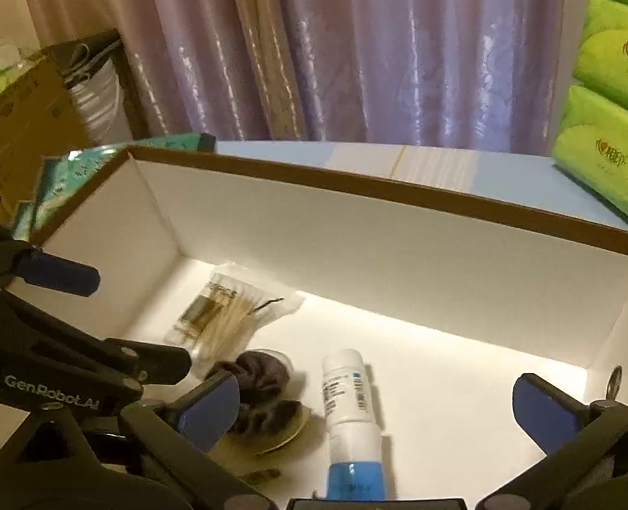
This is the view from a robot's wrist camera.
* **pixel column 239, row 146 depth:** 0.499 meters
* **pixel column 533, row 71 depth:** 1.044 meters
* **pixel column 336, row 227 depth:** 0.252 meters
